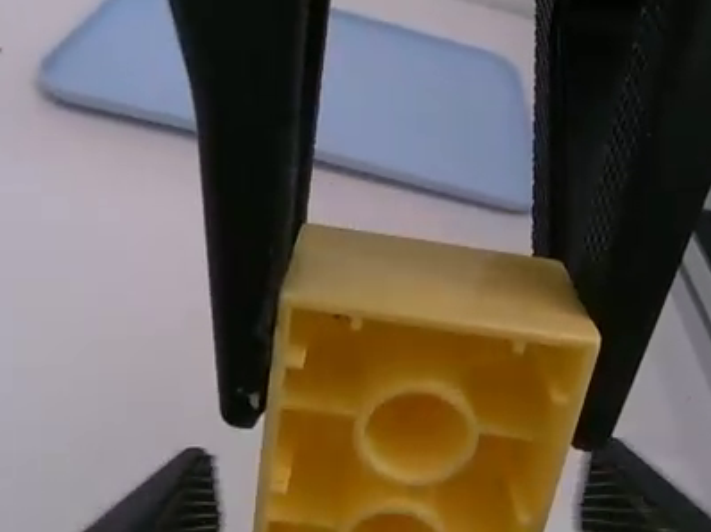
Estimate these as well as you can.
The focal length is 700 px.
Question: Estimate the camera's range to point column 149, row 490.
A. 8.1 cm
B. 4.5 cm
C. 2.5 cm
Answer: A. 8.1 cm

Question: Next, the distance between point column 635, row 370 and point column 463, row 225.
A. 8.8 cm
B. 41.9 cm
C. 19.2 cm
D. 4.0 cm
Answer: B. 41.9 cm

Question: Check: point column 676, row 356 nearer than 35 cm to camera?
A. Yes
B. No
Answer: B. No

Question: Say the depth of point column 688, row 354.
A. 43.8 cm
B. 92.5 cm
Answer: A. 43.8 cm

